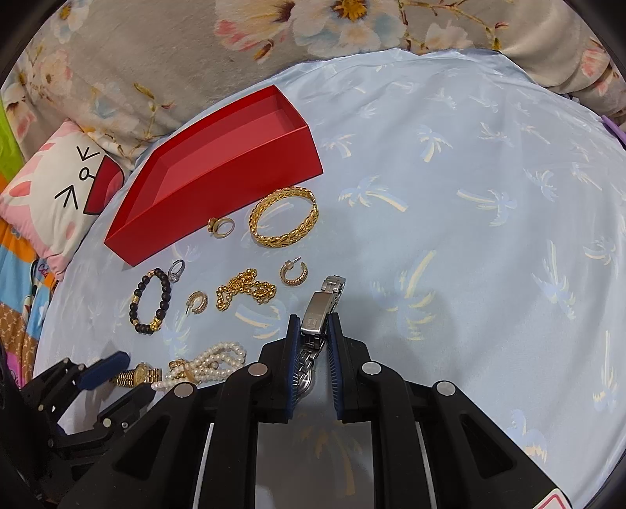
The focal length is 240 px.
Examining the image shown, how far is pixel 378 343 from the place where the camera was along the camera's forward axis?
115 millimetres

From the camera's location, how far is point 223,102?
41.3 cm

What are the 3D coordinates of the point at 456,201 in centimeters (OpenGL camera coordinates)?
(10.2, 4.5, -15.1)

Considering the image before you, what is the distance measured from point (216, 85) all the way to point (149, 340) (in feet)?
1.717

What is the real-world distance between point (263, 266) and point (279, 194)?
7.2 centimetres

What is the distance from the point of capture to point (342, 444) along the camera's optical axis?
91mm

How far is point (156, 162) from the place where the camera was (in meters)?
0.329

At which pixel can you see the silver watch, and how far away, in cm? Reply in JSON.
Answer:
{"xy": [324, 302], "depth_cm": 12.6}

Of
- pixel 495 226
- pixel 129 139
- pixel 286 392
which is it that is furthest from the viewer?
pixel 129 139

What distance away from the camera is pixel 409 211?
0.519 ft

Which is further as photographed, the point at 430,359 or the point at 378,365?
the point at 430,359

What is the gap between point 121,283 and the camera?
0.217 m

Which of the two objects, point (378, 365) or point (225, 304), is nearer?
point (378, 365)

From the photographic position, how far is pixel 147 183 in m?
0.293

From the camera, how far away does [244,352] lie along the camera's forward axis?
131mm

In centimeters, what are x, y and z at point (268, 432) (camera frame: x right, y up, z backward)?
(-2.4, -8.8, -10.3)

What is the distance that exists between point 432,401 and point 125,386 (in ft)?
0.690

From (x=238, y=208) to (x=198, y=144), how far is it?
247 mm
